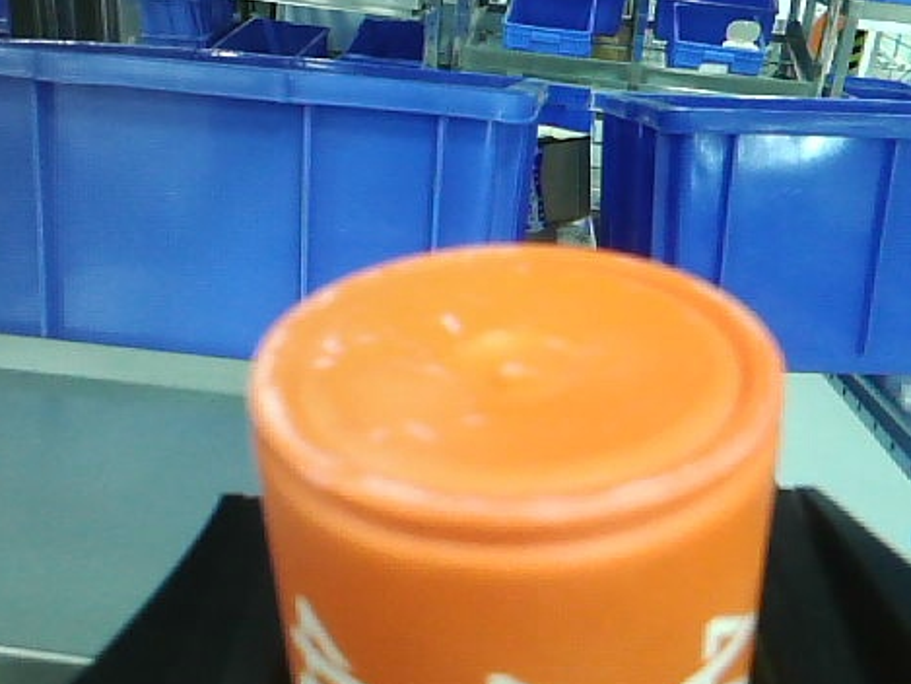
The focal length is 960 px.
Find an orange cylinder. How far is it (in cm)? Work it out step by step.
Pixel: (517, 442)
Edges: (267, 517), (768, 517)
Size in the image = 768 − 267 = 501 px
Actual size ≈ 4.0 cm
Depth = focal length × actual size / size in the image = 960 × 4.0 / 501 = 7.7 cm
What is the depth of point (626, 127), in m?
0.750
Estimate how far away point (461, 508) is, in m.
0.066
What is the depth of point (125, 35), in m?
0.924
